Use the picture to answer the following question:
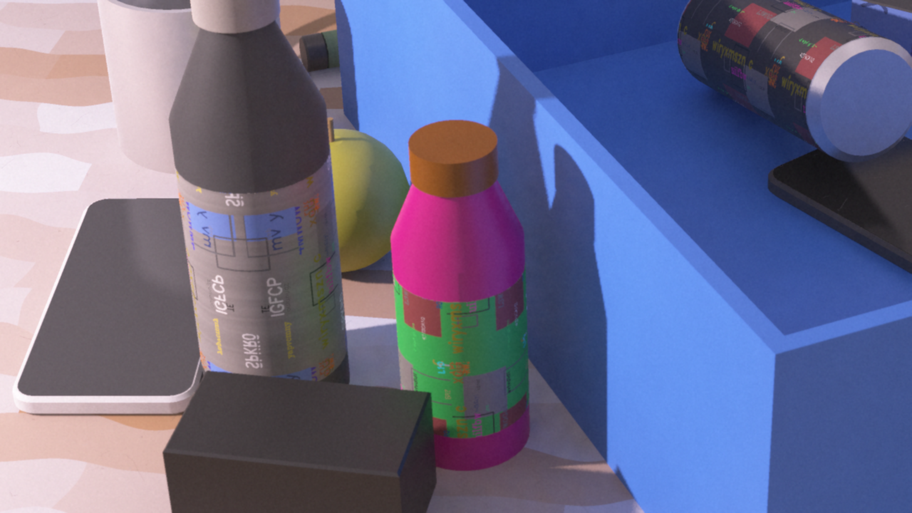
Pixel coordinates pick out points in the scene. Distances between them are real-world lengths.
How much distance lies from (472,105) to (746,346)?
216mm

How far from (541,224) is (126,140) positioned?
26.5 cm

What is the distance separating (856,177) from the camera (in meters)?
0.861

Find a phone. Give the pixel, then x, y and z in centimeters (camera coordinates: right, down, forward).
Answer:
(117,318), at (-13.4, 2.5, 80.0)

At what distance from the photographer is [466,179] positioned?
2.192ft

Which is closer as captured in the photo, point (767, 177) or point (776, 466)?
point (776, 466)

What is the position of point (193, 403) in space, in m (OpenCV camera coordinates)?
(-0.090, 0.051, 0.695)

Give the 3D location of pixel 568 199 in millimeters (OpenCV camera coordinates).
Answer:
(39, -20, 698)

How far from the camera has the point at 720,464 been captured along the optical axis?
0.627 metres

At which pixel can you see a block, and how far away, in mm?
(301, 448), 671 mm

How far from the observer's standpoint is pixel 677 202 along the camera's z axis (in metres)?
0.866

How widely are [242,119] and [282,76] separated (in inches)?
0.80

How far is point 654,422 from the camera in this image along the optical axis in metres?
0.671

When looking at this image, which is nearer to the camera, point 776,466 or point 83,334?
point 776,466

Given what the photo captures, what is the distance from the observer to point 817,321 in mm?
787

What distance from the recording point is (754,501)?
60.9cm

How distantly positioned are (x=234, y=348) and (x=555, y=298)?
118 mm

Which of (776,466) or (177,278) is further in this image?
(177,278)

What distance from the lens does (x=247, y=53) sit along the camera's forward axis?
0.682 m
